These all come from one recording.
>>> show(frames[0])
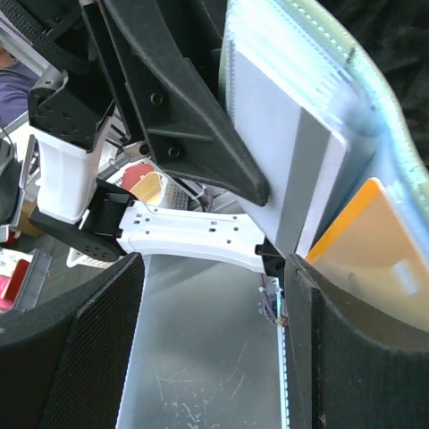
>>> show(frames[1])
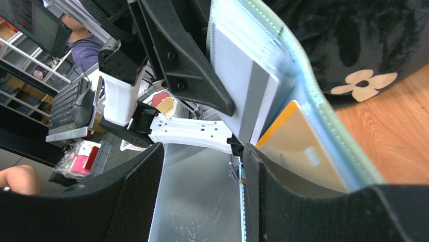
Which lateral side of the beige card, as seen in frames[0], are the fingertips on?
left

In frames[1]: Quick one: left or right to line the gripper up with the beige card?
right

